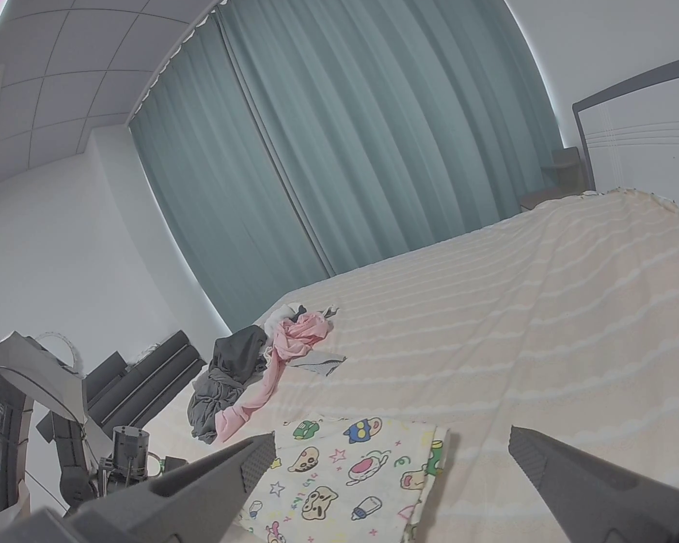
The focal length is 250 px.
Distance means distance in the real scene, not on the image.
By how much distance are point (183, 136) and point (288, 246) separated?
1463mm

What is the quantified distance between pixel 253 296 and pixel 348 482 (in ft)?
7.449

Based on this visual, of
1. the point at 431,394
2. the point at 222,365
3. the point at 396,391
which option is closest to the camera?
the point at 431,394

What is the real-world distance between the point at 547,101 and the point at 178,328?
345.1 centimetres

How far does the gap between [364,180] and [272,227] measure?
0.828m

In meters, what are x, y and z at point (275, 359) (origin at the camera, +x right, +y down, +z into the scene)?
(-0.200, 0.258, 0.731)

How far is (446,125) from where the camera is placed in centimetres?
126.1

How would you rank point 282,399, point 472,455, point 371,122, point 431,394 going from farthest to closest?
point 371,122 > point 282,399 > point 431,394 > point 472,455

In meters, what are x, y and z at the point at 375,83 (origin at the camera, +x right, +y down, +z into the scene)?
(0.167, -1.127, 1.327)

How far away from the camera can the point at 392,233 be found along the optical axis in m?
1.634

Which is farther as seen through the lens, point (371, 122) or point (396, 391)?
point (371, 122)

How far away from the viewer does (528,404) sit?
240 mm

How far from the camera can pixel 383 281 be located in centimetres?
105.6

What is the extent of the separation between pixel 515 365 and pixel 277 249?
1.931 m

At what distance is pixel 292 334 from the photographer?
776 mm

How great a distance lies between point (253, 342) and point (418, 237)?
1.200 m

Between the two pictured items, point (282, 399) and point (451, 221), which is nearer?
point (282, 399)

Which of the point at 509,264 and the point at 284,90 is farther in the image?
the point at 284,90

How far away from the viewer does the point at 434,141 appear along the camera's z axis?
131.9cm

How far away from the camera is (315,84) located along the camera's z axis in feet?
4.813

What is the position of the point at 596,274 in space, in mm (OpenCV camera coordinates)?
(474, -14, 321)

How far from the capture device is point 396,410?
0.367 metres

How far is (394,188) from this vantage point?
1.521 meters
